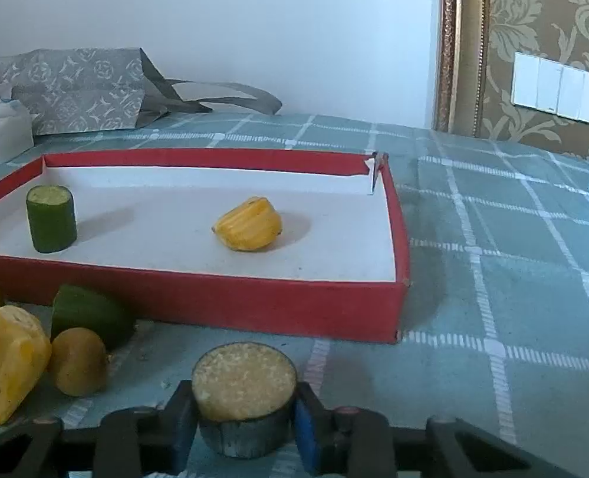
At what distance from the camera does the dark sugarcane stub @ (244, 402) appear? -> 11.9 cm.
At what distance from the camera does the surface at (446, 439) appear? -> 7.7 cm.
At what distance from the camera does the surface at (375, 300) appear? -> 19.4 cm.
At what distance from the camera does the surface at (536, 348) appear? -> 20.6 cm.
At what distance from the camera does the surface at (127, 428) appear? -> 8.0 cm.
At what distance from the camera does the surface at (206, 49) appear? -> 79.6 cm.
